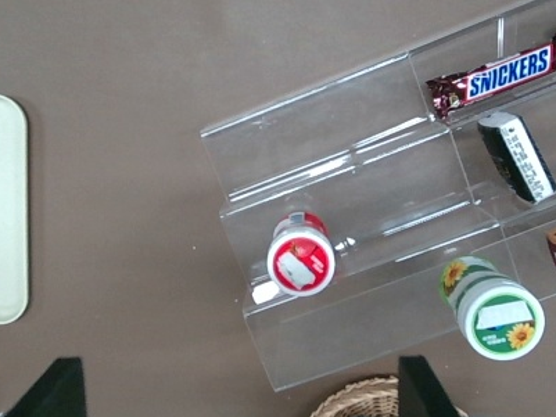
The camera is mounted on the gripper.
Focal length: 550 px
How far from the camera would you say pixel (27, 324) is?
Answer: 0.627 meters
How far from the camera would you say pixel (174, 238) is?
Answer: 0.593 meters
How far from the camera would you say pixel (179, 401) is?
Answer: 0.632 meters
